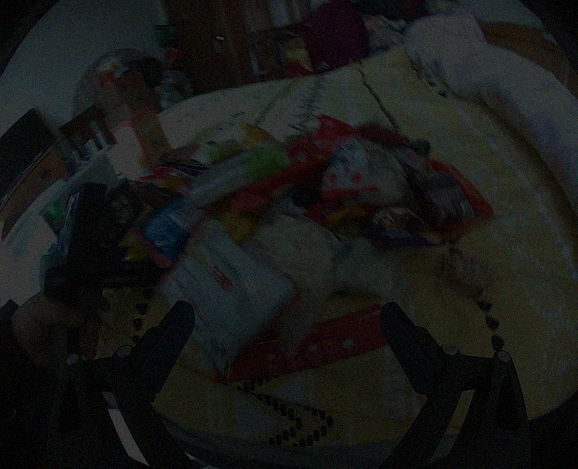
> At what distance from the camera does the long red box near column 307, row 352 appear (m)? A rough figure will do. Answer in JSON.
{"estimate_m": 0.16}
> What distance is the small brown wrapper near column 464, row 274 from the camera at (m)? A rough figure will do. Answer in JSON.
{"estimate_m": 0.16}
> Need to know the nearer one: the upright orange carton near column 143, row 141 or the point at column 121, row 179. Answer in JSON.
{"estimate": "point at column 121, row 179"}
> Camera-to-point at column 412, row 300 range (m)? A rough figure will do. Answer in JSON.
{"estimate_m": 0.17}
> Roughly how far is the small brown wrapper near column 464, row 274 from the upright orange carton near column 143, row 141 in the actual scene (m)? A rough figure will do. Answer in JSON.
{"estimate_m": 0.54}
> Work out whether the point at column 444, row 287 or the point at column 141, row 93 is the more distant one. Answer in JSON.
{"estimate": "point at column 141, row 93"}
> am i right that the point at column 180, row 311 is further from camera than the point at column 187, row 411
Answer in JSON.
{"estimate": false}
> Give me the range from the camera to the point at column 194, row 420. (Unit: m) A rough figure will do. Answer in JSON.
{"estimate_m": 0.13}
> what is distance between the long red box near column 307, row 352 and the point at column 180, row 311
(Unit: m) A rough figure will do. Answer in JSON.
{"estimate_m": 0.10}
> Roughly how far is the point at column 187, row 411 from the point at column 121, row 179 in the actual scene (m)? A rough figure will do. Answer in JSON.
{"estimate_m": 0.35}
